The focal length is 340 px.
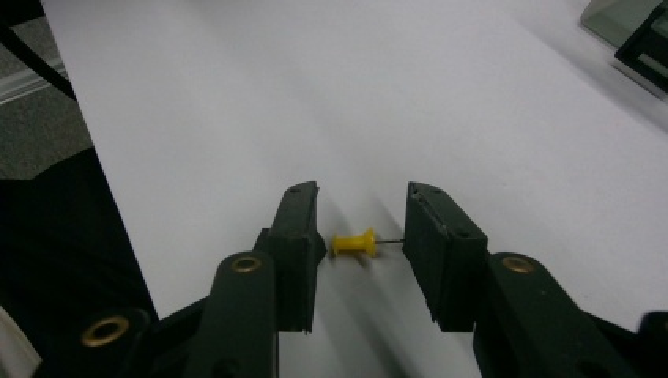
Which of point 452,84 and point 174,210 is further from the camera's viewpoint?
point 452,84

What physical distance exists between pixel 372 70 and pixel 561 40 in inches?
3.40

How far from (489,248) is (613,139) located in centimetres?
6.9

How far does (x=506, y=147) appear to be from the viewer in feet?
0.420

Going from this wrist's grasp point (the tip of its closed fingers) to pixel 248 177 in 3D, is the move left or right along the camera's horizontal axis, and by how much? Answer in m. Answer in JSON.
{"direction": "left", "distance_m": 0.040}

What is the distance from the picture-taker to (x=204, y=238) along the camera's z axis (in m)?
0.117

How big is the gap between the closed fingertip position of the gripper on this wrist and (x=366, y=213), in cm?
0.7

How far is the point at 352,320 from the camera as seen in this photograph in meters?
0.103

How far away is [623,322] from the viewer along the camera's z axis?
10.0 cm

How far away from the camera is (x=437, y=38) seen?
154 millimetres

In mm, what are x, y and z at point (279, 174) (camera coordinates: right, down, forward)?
(-20, -5, 127)

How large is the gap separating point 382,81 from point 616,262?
0.104 metres

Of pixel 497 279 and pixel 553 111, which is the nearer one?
pixel 497 279

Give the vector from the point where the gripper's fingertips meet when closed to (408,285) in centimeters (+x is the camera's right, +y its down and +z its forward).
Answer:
(1.5, 2.4, -0.5)

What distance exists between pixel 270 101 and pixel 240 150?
25mm

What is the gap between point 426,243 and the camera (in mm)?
78

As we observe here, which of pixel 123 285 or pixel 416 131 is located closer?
pixel 416 131

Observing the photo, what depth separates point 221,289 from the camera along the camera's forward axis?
60 millimetres

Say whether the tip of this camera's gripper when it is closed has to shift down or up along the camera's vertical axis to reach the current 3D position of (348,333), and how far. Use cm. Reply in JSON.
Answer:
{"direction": "down", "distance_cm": 3.7}

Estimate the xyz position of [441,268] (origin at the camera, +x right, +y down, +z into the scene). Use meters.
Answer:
(0.022, 0.016, 0.069)

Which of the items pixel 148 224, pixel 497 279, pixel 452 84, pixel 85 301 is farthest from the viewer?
pixel 85 301

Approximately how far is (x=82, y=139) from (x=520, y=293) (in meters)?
0.974

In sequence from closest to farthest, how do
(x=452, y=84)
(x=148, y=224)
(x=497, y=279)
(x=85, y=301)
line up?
(x=497, y=279) → (x=148, y=224) → (x=452, y=84) → (x=85, y=301)

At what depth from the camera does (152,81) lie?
0.490 feet

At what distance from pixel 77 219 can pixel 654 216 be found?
0.927 ft

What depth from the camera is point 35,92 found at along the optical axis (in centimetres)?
86.8

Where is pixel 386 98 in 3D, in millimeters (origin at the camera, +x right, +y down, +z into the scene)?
(22, -37, 140)
